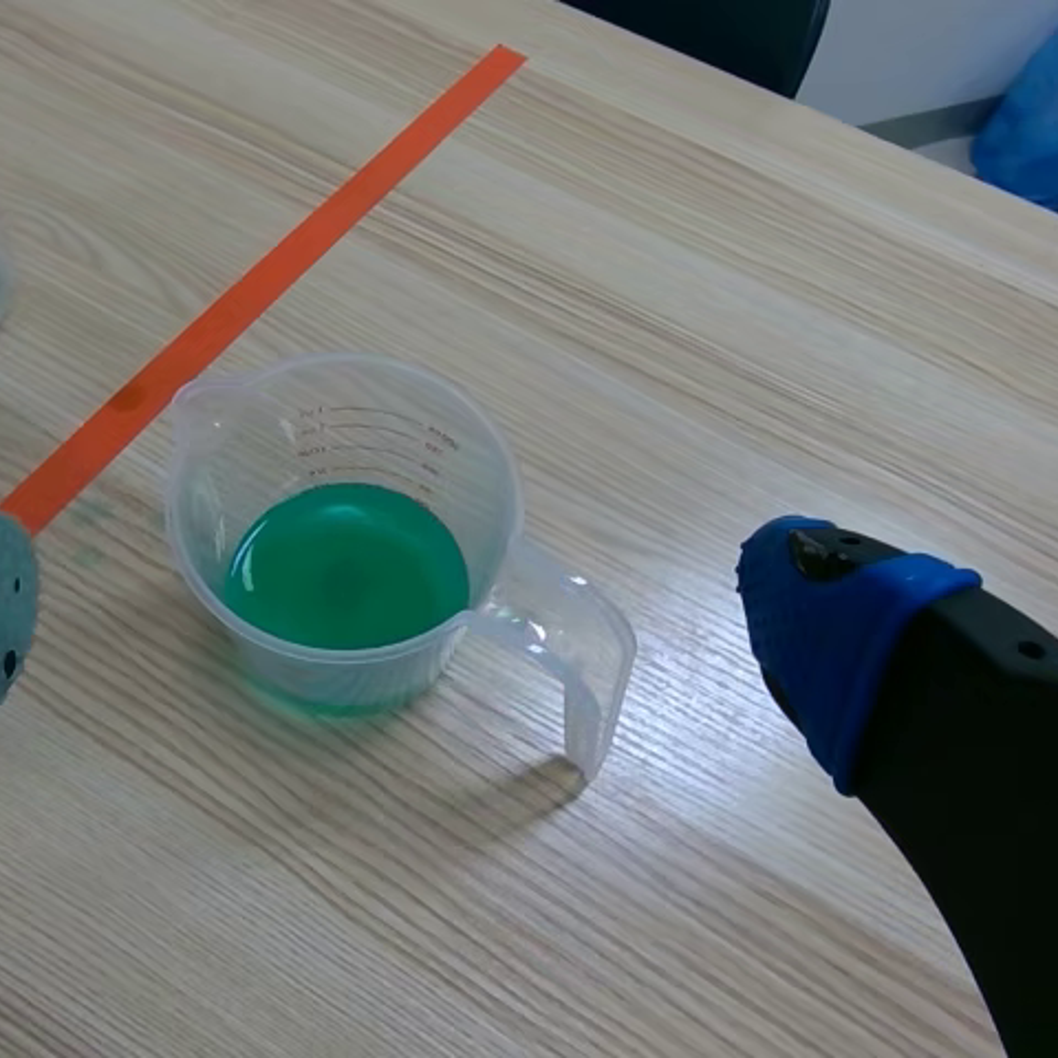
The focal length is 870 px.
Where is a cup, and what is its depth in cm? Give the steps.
Location: (281, 430)
Edges: (358, 713), (441, 380)
Size in pixels = √((441 − 358)² + (713 − 380)²) = 343 px
Real size ≈ 10.8 cm
Distance = focal length × real size ÷ size in pixels = 870 × 10.8 ÷ 343 = 27.4 cm
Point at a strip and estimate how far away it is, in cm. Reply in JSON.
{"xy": [142, 397], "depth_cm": 34.1}
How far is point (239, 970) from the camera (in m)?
0.246
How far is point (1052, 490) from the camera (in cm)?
36.6
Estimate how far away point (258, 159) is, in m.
0.418
